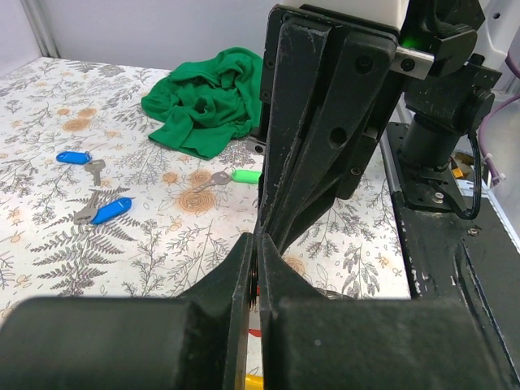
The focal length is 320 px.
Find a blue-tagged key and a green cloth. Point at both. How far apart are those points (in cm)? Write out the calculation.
Blue-tagged key: at (119, 206), depth ~ 35.3 cm
Green cloth: at (206, 103), depth ~ 46.9 cm
Difference in the image plane ~ 16.9 cm
Depth difference = 46.9 - 35.3 = 11.6 cm
Total distance = sqrt(difference in the image plane**2 + depth difference**2) = sqrt(16.9**2 + 11.6**2) = 20.5 cm
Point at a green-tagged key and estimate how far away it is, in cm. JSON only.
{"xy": [240, 175], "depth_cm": 40.6}
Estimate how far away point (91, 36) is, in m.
0.69
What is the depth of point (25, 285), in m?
0.28
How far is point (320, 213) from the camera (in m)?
0.19
